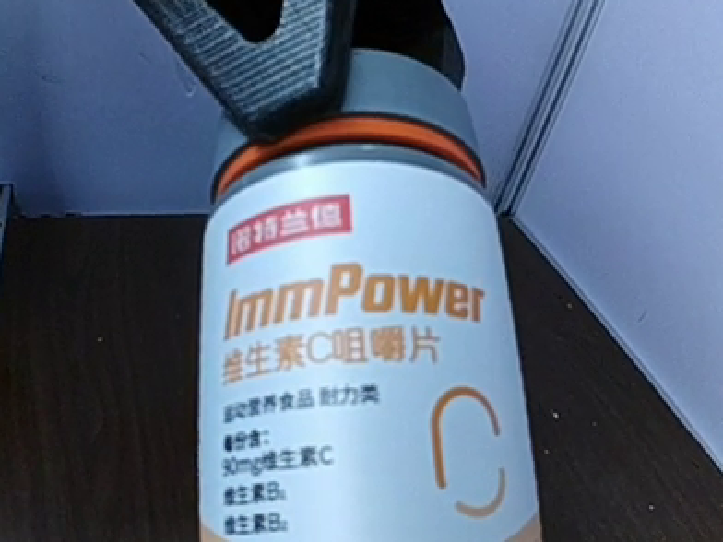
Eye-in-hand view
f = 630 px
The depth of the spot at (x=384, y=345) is 3.2 in.
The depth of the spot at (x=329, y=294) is 3.3 in.
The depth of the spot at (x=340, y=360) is 3.1 in.
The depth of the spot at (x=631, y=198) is 30.2 in.
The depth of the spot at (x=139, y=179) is 29.0 in.
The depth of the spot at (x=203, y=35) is 3.9 in.
